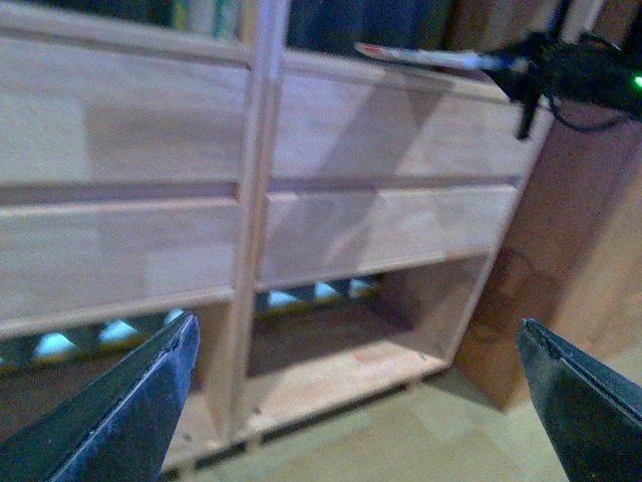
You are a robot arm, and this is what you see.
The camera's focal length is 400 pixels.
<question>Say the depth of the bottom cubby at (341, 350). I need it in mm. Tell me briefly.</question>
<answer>Around 1025 millimetres.</answer>
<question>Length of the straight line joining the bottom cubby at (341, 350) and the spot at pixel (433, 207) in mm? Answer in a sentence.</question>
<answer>It's about 483 millimetres.</answer>
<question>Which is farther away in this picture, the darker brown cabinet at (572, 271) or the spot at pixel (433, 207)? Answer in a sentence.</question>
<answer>I'd go with the darker brown cabinet at (572, 271).</answer>
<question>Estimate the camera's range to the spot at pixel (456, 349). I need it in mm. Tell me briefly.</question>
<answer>Approximately 1061 millimetres.</answer>
